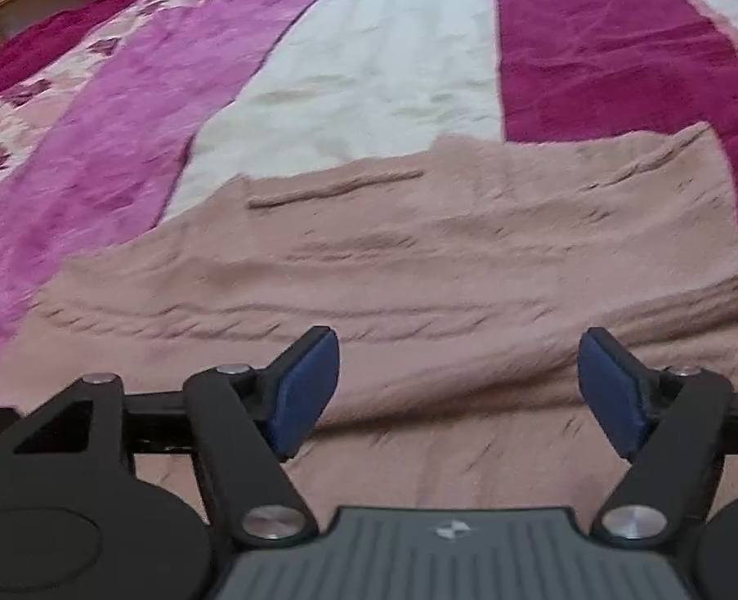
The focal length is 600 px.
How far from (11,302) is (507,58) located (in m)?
0.449

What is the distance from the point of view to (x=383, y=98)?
1.558 feet

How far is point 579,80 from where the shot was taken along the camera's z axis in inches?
15.04

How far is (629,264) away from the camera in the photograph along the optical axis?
0.784 ft

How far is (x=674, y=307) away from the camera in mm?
194

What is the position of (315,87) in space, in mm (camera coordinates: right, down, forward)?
(-52, -193, 536)

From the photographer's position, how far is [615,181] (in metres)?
0.293

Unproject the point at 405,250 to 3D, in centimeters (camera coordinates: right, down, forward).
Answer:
(1.8, -2.4, 30.1)

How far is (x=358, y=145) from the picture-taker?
430mm

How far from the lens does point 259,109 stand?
21.13 inches

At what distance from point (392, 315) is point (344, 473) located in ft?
0.259

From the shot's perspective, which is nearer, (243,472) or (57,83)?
(243,472)

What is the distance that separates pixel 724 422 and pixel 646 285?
158 millimetres

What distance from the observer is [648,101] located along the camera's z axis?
338mm

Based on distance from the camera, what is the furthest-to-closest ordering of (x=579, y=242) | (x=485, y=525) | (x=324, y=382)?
1. (x=579, y=242)
2. (x=324, y=382)
3. (x=485, y=525)

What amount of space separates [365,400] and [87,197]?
44.0 cm

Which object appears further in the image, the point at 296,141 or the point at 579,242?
the point at 296,141

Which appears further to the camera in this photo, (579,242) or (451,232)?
(451,232)

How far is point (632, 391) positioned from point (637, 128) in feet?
0.934

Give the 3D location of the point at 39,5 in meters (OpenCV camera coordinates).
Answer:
(-0.892, -0.708, 1.290)

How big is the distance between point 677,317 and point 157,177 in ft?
1.505

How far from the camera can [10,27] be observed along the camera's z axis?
3.910 ft

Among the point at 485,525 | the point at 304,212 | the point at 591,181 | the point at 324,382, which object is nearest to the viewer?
the point at 485,525
